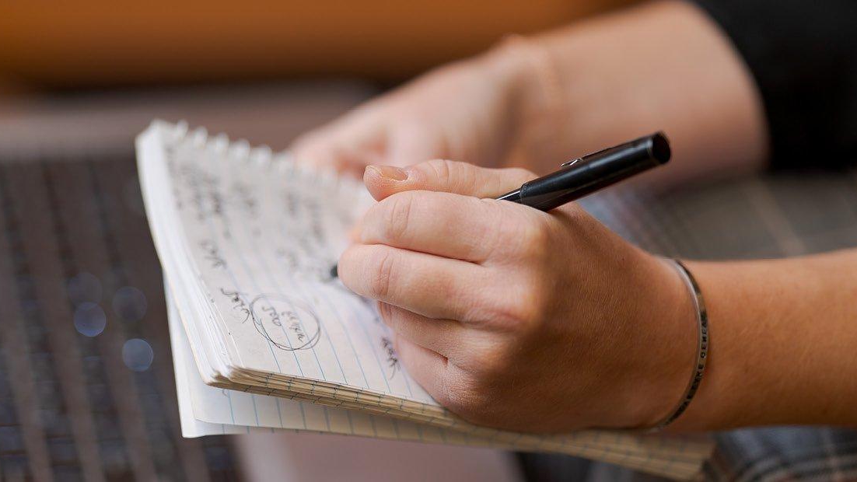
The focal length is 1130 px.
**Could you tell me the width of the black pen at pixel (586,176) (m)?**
0.011

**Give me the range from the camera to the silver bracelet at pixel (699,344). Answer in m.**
0.421

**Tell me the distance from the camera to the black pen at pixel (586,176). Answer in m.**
0.380

